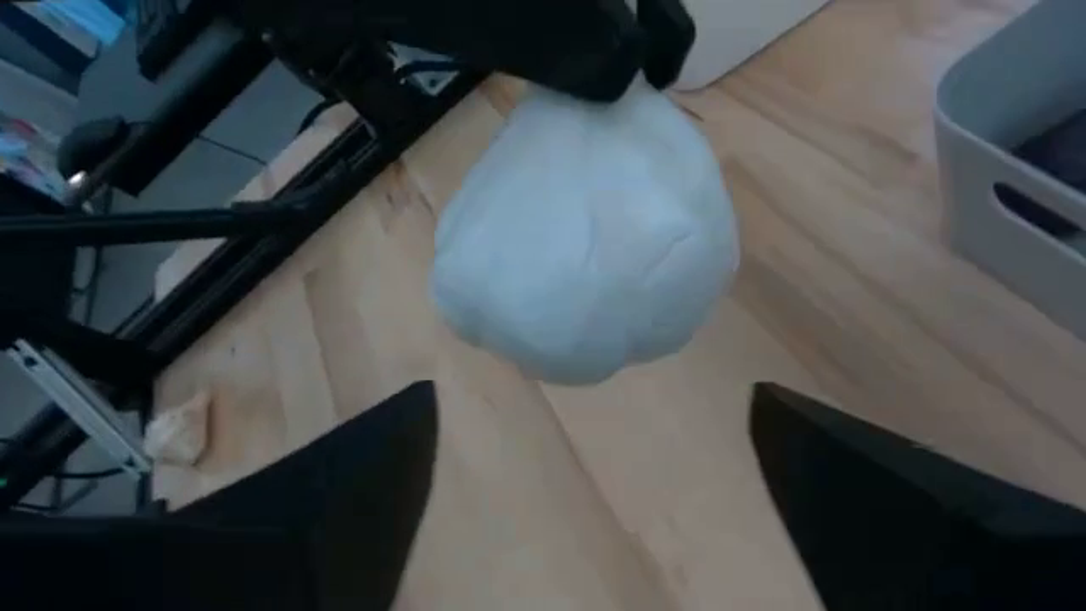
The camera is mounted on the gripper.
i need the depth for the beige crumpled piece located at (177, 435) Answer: 44 cm
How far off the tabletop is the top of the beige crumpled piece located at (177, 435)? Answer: 3 cm
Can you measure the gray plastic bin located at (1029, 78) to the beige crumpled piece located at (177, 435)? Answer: 57 cm
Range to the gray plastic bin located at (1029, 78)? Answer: 22 cm
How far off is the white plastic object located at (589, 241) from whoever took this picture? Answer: 9 cm
